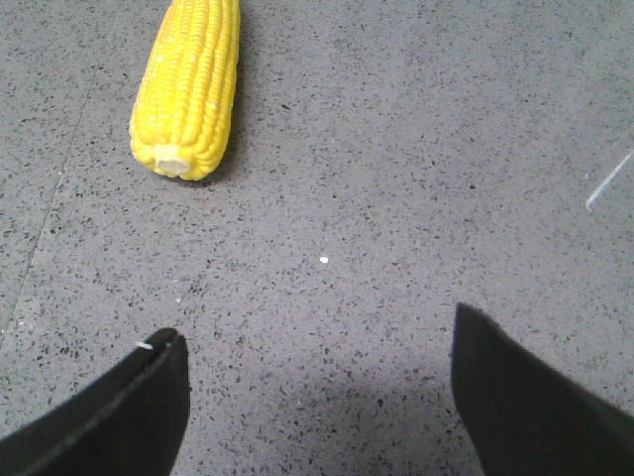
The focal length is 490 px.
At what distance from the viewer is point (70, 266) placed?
0.25 meters

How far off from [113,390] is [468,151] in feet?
0.87

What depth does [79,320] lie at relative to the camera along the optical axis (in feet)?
0.77

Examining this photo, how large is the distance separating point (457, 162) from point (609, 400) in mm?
148

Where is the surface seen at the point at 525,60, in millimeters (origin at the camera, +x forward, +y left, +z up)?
(350, -151, 118)

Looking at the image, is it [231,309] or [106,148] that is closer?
[231,309]

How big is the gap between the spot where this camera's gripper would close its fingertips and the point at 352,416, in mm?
116

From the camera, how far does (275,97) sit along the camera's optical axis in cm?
31.8

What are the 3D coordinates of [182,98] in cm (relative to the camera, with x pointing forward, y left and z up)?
(25.1, 6.7, 6.5)

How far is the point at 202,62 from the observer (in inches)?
10.53

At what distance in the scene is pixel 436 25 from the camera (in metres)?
0.36

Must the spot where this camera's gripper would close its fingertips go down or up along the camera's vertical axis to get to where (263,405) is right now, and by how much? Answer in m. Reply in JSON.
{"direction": "down", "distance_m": 0.048}

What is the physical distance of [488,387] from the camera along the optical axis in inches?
3.83

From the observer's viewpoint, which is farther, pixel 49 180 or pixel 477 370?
pixel 49 180

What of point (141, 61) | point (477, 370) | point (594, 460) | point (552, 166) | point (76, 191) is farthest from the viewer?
point (141, 61)

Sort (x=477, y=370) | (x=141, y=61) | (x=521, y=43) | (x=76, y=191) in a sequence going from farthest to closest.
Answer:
(x=521, y=43) > (x=141, y=61) > (x=76, y=191) > (x=477, y=370)

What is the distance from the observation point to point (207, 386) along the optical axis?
0.22m

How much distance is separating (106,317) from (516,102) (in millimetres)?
282

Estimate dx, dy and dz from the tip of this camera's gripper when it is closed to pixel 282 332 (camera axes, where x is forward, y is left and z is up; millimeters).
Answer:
(121, 18, -20)

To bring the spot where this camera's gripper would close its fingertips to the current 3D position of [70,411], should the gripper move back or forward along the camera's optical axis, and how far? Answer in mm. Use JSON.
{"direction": "back", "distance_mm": 38}

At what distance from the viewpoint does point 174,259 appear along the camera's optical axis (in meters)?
0.25

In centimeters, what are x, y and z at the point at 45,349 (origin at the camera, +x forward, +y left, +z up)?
(22.6, 12.3, -5.6)

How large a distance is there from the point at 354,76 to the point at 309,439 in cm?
22.9

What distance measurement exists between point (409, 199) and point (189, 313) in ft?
0.45

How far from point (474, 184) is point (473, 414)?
20.4 centimetres

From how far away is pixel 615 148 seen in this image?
313 millimetres

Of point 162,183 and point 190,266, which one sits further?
point 162,183
